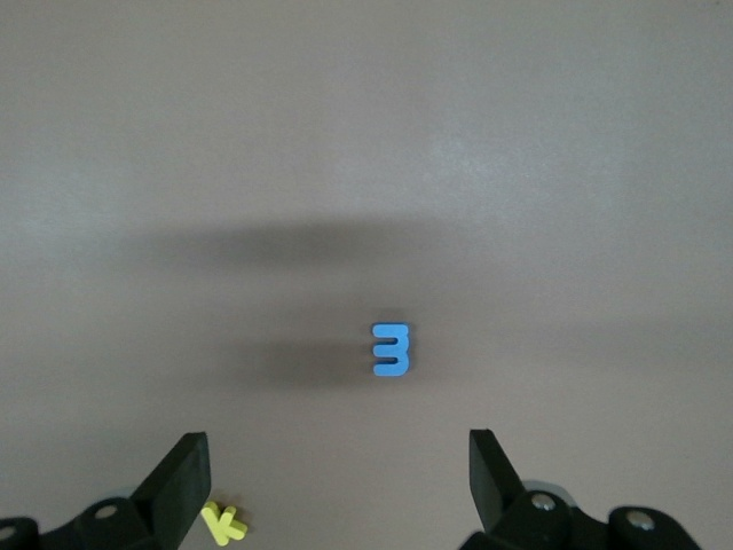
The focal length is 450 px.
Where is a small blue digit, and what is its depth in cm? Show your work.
Pixel: (395, 331)
Edge pixels: (391, 323), (391, 376)
Apparent span = 376 - 323 = 53 px
Actual span ≈ 3.7 cm
Distance = focal length × actual span / apparent span = 450 × 3.7 / 53 = 31.4 cm
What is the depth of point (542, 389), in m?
0.307
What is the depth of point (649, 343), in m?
0.298
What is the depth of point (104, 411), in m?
0.328
